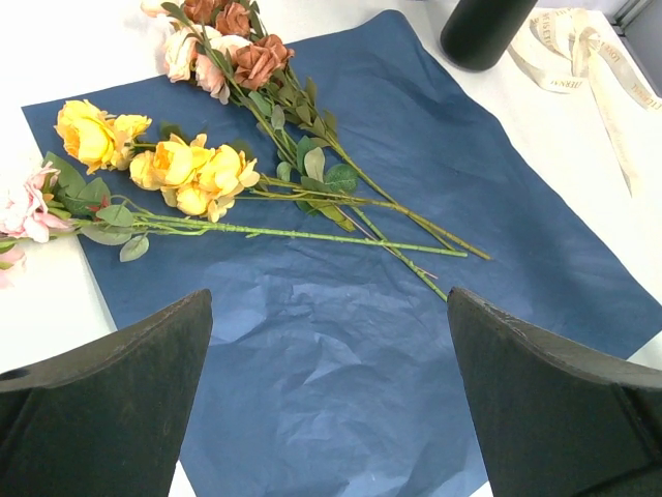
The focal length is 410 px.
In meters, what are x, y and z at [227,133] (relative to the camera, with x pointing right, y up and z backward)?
(-0.124, 0.136, -0.463)

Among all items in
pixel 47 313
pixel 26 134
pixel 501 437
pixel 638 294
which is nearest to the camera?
pixel 501 437

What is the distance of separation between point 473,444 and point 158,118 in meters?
0.47

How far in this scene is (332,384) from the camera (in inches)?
14.86

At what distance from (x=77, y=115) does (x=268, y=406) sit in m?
0.33

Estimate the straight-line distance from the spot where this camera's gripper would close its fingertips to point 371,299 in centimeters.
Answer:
28.0

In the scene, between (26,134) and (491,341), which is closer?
(491,341)

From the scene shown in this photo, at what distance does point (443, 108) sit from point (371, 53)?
0.13m

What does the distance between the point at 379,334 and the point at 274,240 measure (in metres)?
0.14

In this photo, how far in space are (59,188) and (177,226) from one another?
0.11 meters

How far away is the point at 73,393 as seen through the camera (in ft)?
0.23

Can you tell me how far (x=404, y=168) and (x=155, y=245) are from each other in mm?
302

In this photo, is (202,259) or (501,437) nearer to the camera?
(501,437)

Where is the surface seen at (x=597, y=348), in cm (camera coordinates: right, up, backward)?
(29.7, -10.9, -45.2)

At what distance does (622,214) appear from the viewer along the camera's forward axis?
566 mm

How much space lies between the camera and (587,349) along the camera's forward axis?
9.1 centimetres

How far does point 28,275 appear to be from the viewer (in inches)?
14.12

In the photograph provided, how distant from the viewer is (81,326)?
0.35m

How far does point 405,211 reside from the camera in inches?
18.61

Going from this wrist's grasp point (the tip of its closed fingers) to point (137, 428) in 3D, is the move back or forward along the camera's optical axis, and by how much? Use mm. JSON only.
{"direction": "back", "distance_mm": 56}

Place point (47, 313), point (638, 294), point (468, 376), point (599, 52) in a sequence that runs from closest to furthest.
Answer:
1. point (468, 376)
2. point (47, 313)
3. point (638, 294)
4. point (599, 52)

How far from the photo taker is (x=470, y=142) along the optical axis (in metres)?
0.54

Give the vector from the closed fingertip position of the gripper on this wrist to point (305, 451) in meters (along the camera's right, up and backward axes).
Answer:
(-0.023, -0.155, -0.198)

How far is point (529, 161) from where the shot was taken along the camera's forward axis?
22.22 inches

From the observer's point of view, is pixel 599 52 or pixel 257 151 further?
pixel 599 52

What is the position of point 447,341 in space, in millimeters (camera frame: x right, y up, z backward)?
(119, -95, -427)

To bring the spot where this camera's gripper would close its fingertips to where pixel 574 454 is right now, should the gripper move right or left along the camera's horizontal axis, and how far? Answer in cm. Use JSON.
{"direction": "right", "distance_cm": 4.5}
